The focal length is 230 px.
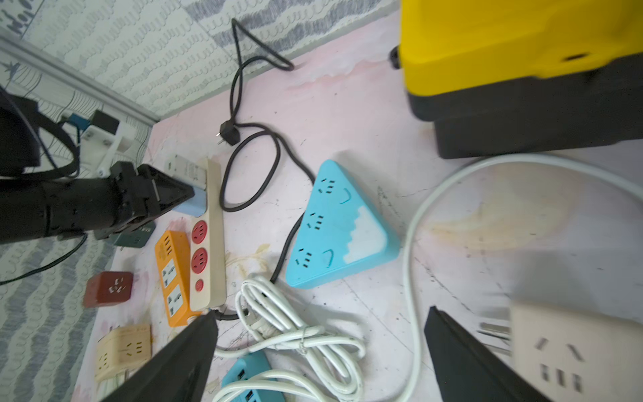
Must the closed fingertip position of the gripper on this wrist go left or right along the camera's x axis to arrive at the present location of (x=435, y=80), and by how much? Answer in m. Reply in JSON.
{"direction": "right", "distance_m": 0.068}

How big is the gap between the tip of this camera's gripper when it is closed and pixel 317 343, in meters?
0.168

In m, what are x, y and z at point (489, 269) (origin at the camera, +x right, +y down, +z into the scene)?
(0.157, 0.062, 0.206)

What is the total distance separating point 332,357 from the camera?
237mm

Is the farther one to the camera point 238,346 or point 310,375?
point 238,346

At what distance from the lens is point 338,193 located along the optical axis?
0.854 ft

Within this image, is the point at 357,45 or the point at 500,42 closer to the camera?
the point at 500,42

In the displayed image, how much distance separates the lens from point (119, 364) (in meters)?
0.351

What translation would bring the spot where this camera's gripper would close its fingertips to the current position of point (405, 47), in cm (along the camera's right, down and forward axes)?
(5.0, -13.1, 3.5)

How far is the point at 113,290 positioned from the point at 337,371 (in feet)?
1.580

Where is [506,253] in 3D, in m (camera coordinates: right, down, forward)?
(0.170, 0.048, 0.203)

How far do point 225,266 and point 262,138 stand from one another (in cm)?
21.9

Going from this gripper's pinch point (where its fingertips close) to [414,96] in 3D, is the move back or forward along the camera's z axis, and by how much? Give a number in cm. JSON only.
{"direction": "forward", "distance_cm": 5.1}

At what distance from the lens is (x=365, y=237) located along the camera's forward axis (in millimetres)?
221

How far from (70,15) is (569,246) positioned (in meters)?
0.818

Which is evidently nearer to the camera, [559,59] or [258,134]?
[559,59]

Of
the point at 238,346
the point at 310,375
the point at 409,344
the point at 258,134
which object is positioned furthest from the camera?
the point at 258,134

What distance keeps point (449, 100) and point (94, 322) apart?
783mm

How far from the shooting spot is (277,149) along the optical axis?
14.54 inches

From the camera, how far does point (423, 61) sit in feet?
0.402

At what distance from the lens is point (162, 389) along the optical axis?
0.065m

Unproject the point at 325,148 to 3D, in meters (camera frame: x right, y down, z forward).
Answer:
(0.011, -0.068, 0.340)

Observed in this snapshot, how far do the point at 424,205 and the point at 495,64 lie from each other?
147 mm

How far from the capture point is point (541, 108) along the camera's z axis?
15.2 centimetres

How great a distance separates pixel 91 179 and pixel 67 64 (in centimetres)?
52.0

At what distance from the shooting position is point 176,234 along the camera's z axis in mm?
427

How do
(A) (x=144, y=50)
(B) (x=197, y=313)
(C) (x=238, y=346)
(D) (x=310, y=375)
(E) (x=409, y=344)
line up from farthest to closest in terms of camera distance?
(A) (x=144, y=50)
(B) (x=197, y=313)
(C) (x=238, y=346)
(D) (x=310, y=375)
(E) (x=409, y=344)
